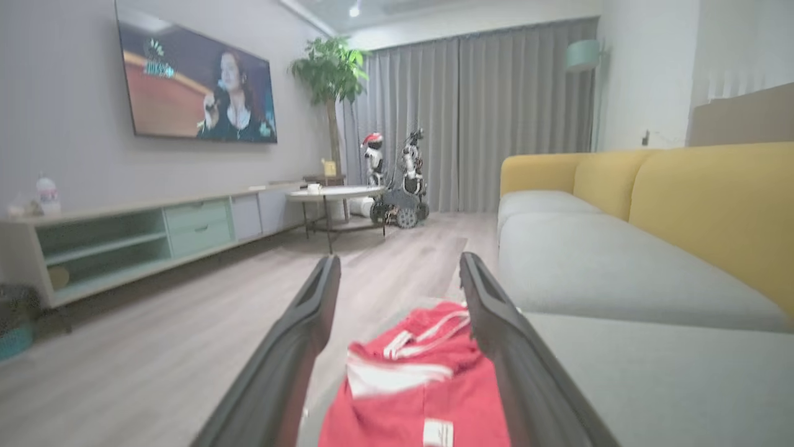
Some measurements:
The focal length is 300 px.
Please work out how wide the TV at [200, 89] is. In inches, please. 28.4 inches, roughly.
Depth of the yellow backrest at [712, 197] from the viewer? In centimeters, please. Roughly 89.2 centimeters.
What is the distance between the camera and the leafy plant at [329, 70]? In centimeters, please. Its depth is about 317.4 centimeters.
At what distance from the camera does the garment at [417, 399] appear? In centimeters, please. That's 34.2 centimeters.
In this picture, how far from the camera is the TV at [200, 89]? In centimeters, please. Approximately 204.6 centimeters.
